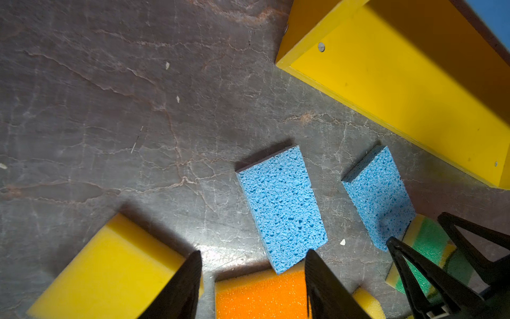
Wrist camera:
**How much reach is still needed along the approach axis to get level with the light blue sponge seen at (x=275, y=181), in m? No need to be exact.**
About 0.10 m, forward only.

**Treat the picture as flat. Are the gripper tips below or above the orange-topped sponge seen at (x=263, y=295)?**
In the picture, the gripper tips are above the orange-topped sponge seen at (x=263, y=295).

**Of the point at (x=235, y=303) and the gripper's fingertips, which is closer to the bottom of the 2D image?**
The point at (x=235, y=303) is closer to the bottom edge than the gripper's fingertips.

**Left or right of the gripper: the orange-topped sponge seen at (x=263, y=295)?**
Right!

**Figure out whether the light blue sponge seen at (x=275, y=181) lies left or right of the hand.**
Right, no doubt.

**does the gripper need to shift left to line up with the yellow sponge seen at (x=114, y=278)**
yes

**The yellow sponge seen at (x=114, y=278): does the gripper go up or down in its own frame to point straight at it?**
Go down.

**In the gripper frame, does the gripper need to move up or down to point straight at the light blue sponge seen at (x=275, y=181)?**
The gripper should go down.

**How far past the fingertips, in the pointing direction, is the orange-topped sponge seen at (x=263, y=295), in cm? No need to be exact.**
Something like 5 cm.

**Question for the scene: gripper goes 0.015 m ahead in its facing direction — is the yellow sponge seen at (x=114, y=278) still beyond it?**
yes

